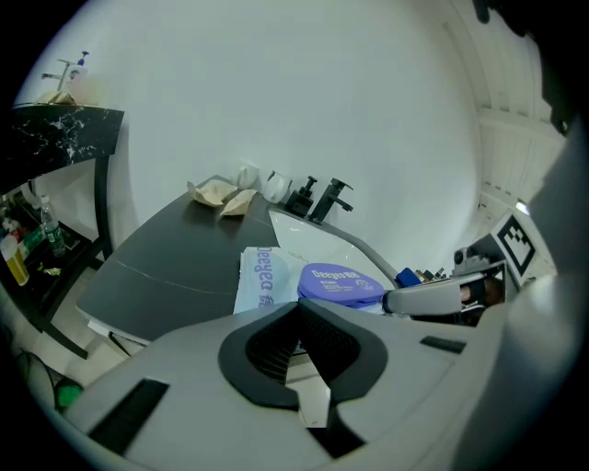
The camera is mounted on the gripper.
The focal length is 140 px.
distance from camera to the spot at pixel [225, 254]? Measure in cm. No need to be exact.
15 cm
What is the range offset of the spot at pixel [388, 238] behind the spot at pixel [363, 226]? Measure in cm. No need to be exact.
15 cm
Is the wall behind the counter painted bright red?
No, it's white.
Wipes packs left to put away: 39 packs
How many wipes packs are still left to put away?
39 packs
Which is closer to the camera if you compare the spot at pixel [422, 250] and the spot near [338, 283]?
The spot near [338, 283]
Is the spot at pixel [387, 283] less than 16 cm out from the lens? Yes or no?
No
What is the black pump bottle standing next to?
It is next to the black faucet.
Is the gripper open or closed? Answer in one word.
Open
